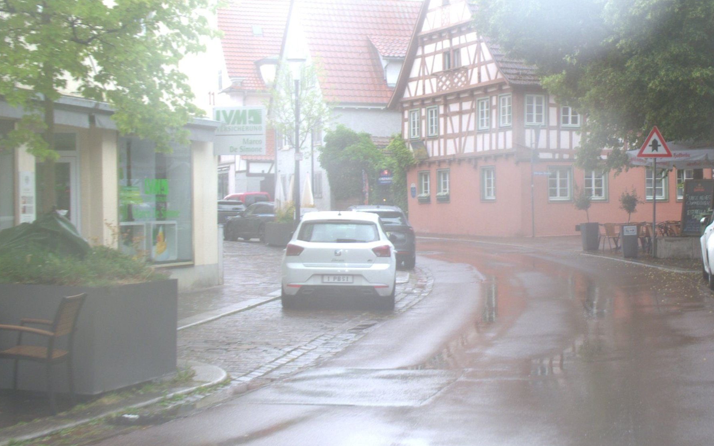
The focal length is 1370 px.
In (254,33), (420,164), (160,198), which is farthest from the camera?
(254,33)

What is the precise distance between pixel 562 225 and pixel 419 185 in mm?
9111

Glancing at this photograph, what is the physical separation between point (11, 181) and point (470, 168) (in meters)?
35.4

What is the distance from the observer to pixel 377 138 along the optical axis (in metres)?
61.6

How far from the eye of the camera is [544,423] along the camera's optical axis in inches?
372

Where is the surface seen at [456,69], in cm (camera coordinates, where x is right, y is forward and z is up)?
(383, 5307, 591)

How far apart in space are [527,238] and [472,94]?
29.0ft

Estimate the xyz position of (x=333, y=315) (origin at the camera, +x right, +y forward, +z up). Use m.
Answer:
(-0.33, 18.97, -1.27)

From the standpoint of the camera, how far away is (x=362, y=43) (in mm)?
65881

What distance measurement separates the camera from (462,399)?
422 inches

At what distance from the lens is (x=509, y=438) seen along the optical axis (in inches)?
351

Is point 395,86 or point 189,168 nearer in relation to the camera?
point 189,168

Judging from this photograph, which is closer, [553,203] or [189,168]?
[189,168]

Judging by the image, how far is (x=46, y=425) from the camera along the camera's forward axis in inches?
375

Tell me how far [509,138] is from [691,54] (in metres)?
22.9

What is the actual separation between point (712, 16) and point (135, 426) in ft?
59.2

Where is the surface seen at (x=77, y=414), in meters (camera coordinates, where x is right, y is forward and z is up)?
(-2.08, 10.21, -1.41)

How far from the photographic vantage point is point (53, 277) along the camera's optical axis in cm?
1082

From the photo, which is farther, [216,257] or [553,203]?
[553,203]

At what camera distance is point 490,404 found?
10526 millimetres

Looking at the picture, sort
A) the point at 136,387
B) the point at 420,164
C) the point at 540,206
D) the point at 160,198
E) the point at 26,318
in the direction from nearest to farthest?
1. the point at 26,318
2. the point at 136,387
3. the point at 160,198
4. the point at 540,206
5. the point at 420,164

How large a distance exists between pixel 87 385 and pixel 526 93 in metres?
39.3

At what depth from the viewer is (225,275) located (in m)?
24.6
